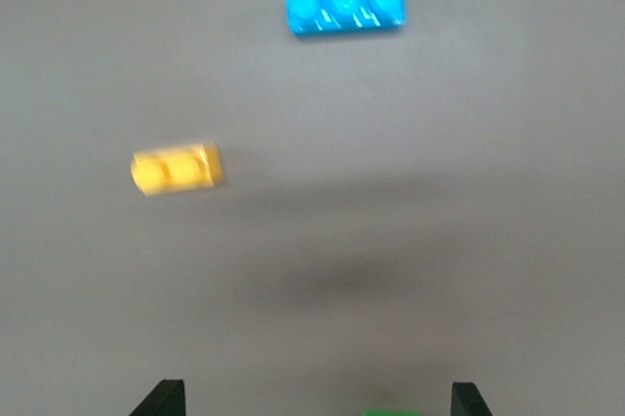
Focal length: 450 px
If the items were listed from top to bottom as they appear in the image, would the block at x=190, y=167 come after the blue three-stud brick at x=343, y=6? yes
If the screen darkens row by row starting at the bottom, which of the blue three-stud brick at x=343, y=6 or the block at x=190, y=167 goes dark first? the block
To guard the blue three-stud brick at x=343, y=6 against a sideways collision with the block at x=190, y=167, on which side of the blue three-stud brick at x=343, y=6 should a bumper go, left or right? left
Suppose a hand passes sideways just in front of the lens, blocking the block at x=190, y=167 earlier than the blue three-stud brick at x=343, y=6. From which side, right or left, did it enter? left
